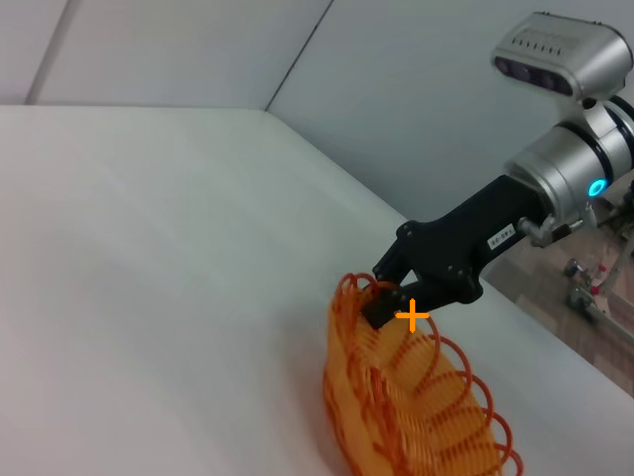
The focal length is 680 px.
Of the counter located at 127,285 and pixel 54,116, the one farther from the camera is pixel 54,116.
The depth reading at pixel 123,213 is 48.4 centimetres.
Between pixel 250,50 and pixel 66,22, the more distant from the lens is pixel 250,50.
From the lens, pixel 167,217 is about 51.8 centimetres away.
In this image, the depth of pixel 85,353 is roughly 35.1 centimetres.
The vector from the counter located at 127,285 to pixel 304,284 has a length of 17.1 centimetres.
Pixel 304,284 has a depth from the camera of 55.3 centimetres.
